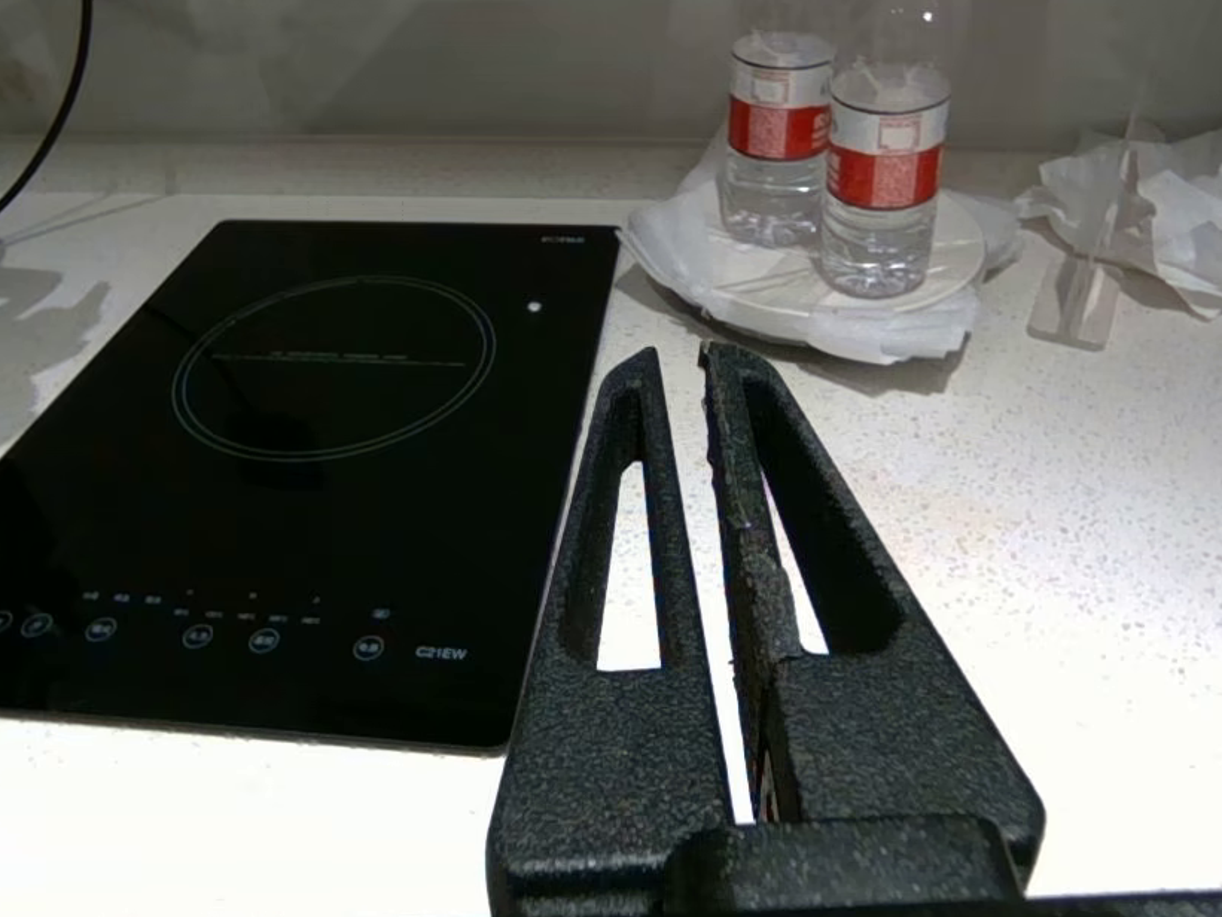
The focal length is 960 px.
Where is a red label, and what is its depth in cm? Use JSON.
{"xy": [886, 180], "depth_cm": 50.0}
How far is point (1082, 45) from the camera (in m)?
0.633
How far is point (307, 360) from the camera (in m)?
0.560
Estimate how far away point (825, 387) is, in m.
0.529
